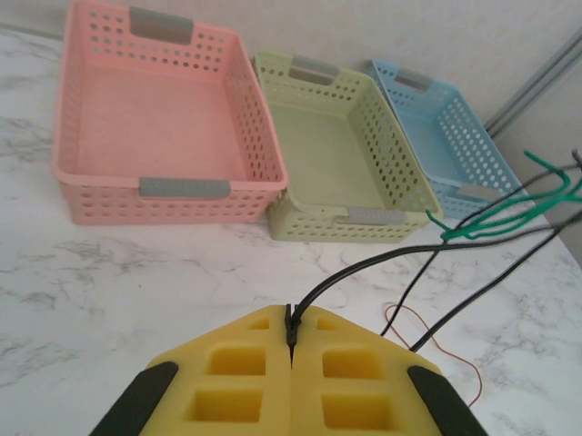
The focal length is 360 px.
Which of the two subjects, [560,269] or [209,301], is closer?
[209,301]

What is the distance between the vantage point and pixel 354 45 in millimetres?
623

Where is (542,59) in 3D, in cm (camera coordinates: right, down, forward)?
(53.4, -33.3, 74.1)

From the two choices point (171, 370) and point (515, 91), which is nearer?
point (171, 370)

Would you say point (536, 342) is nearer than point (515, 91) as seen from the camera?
Yes

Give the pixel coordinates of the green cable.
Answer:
(509, 213)

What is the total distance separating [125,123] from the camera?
43.6 cm

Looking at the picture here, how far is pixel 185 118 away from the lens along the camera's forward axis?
1.575 ft

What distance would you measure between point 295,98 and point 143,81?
23.2 centimetres

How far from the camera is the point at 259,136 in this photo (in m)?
0.43

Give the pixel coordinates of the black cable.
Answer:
(362,263)

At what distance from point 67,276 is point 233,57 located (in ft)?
1.20

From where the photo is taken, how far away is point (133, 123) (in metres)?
0.44

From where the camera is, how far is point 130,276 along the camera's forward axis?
334 millimetres

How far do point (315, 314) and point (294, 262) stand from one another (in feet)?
1.08

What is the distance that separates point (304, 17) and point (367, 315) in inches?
18.28

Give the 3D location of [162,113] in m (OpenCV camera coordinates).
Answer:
(-0.168, -0.137, 0.468)

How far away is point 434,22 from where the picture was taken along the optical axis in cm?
61.4

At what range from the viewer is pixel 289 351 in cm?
7.1
